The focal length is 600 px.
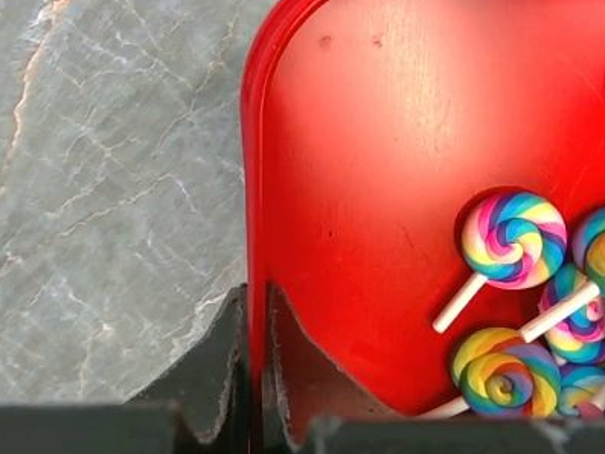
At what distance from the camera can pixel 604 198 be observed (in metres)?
0.159

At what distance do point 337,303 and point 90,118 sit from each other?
15.4 centimetres

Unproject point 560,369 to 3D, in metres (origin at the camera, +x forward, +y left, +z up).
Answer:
(0.166, -0.070, -0.039)

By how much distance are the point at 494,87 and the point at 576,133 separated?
2.5 cm

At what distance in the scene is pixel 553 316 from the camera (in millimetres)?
160

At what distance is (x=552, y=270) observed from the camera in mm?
157

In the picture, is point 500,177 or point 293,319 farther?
point 500,177

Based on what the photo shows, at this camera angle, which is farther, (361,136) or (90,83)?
(90,83)

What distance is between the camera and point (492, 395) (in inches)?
6.36

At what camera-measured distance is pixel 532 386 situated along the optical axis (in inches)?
6.34

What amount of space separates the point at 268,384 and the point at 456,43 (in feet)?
0.314

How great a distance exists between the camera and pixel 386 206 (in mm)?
154

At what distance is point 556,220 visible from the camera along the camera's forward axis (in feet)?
0.507

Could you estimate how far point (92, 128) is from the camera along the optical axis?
256 mm

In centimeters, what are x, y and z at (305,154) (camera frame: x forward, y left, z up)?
(14.7, -0.1, 1.8)

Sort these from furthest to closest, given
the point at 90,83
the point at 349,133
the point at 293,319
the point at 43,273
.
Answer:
the point at 43,273
the point at 90,83
the point at 349,133
the point at 293,319

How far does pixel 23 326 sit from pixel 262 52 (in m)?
0.226

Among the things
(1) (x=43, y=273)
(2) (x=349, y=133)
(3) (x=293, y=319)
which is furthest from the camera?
(1) (x=43, y=273)

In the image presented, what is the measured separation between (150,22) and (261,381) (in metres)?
0.192

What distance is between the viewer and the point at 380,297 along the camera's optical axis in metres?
0.161

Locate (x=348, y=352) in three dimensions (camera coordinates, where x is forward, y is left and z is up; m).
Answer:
(0.165, -0.012, -0.034)
